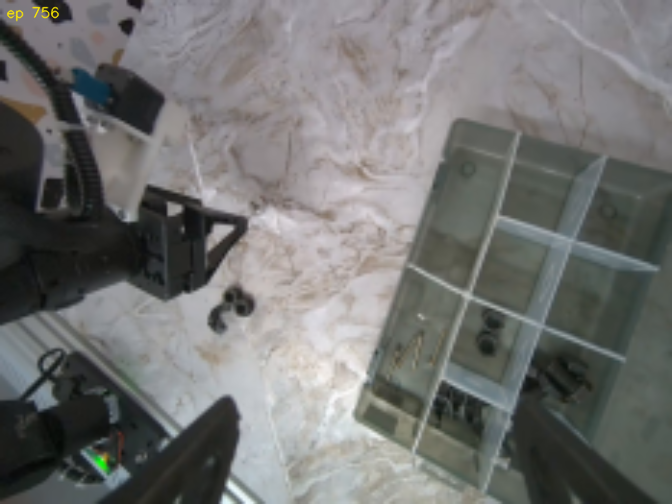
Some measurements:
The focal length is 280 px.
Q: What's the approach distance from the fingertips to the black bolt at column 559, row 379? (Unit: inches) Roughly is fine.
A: 5
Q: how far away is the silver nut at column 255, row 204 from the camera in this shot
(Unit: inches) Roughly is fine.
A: 15
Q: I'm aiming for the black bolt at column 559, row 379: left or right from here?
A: right
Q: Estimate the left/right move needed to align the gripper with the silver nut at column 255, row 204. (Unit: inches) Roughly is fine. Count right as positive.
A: -6
